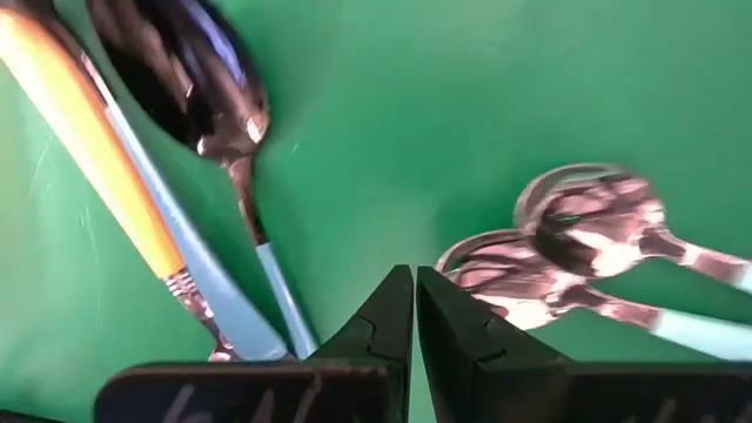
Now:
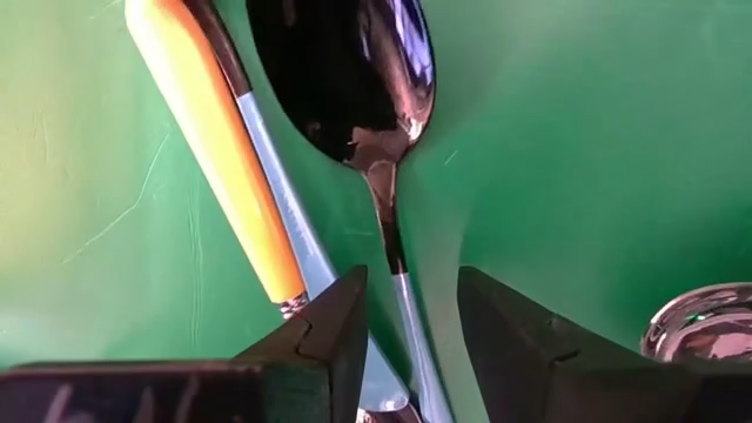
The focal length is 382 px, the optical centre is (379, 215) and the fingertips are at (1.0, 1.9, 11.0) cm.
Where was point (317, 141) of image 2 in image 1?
[184, 141]
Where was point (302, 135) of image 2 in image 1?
[170, 136]
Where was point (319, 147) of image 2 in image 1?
[187, 145]
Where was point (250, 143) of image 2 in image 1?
[124, 151]
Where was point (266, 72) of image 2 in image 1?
[124, 82]
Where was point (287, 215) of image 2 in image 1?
[162, 207]
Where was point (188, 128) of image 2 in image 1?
[67, 137]
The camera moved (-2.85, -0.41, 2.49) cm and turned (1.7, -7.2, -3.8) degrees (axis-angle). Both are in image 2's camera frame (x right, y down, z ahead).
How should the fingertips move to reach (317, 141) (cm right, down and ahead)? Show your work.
Same point in image 1: (184, 141)
Lens distortion: small
Without the rotation = (184, 141) rotated by (-1.7, 7.2, 3.8) degrees = (247, 146)
Disparity in x = 247 − 317 = -70 px
Pixels from centre = 247 − 379 = -132 px
Depth = (focal length × move right − pixels from centre × move ahead) ÷ disparity = (382 × (-2.85) − (-132) × 2.49) ÷ (-70) = (-1088.7 − (-328.68)) ÷ (-70) = -760.02 ÷ (-70) = 10.9 cm
Right of the camera = (x − centre x) × depth ÷ focal length = (317 − 379) × 10.9 ÷ 382 = -1.8 cm
Down from the camera = (y − centre y) × depth ÷ focal length = (141 − 215) × 10.9 ÷ 382 = -2.1 cm
From the fingertips = (right, down, depth) − fingertips = (-1.8, -2.1, 10.9) − (1.0, 1.9, 11.0) = (-2.8, -4.0, -0.1) cm
Would the fingertips close on that exact spot? no
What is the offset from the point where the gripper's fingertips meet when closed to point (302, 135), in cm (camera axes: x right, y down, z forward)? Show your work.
Same point in image 1: (170, 136)
Lens distortion: small
Without the rotation = (170, 136) rotated by (-1.7, 7.2, 3.8) degrees = (234, 141)
Disparity in x = 234 − 302 = -68 px
Pixels from centre = 234 − 379 = -145 px
Depth = (focal length × move right − pixels from centre × move ahead) ÷ disparity = (382 × (-2.85) − (-145) × 2.49) ÷ (-68) = (-1088.7 − (-361.05)) ÷ (-68) = -727.65 ÷ (-68) = 10.7 cm
Right of the camera = (x − centre x) × depth ÷ focal length = (302 − 379) × 10.7 ÷ 382 = -2.2 cm
Down from the camera = (y − centre y) × depth ÷ focal length = (135 − 215) × 10.7 ÷ 382 = -2.2 cm
From the fingertips = (right, down, depth) − fingertips = (-2.2, -2.2, 10.7) − (1.0, 1.9, 11.0) = (-3.2, -4.1, -0.3) cm
Would the fingertips close on that exact spot? no
